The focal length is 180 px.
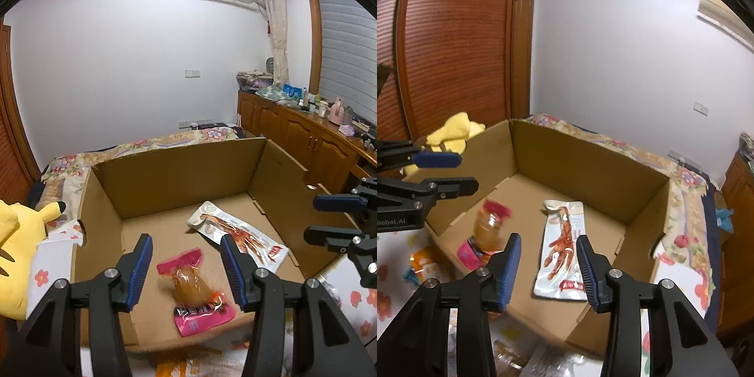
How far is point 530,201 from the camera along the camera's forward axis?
328 mm

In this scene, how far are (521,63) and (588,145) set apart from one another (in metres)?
1.947

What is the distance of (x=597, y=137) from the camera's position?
47.18 inches

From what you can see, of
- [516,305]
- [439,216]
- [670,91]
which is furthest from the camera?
[670,91]

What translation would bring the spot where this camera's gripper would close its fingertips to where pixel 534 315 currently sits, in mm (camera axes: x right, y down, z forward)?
(-24, 122, 54)

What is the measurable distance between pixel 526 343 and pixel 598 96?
1.998m

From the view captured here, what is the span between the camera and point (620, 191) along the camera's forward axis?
0.278m

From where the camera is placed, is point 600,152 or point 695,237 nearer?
point 600,152

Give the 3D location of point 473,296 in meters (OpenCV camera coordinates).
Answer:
(-0.037, 0.045, 0.056)

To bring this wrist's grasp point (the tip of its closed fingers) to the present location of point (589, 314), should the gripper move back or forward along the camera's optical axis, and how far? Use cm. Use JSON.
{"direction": "forward", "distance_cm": 5.0}

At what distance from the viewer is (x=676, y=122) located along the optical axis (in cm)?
146.3

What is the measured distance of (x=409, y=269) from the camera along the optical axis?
173 mm

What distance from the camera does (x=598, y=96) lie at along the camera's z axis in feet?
5.608

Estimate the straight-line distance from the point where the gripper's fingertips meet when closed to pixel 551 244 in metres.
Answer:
0.132

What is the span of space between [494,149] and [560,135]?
0.412 ft

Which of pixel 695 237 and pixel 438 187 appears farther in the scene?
pixel 695 237

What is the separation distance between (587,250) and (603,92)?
192.1 cm

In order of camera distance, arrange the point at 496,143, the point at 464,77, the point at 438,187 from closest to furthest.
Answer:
the point at 438,187
the point at 496,143
the point at 464,77

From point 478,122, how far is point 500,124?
805 mm

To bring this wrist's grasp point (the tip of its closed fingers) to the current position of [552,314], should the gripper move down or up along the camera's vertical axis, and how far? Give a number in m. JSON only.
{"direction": "down", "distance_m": 0.121}

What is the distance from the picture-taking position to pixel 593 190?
0.306 m

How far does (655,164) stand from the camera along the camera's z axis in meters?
1.027

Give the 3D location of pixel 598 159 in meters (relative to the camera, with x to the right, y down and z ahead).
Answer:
(0.052, -0.045, 0.270)

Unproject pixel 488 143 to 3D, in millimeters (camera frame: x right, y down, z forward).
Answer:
(-135, -81, 290)

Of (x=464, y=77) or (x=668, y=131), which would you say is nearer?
(x=464, y=77)

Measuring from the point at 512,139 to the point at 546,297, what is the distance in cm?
29.1

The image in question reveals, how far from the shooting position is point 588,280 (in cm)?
8.4
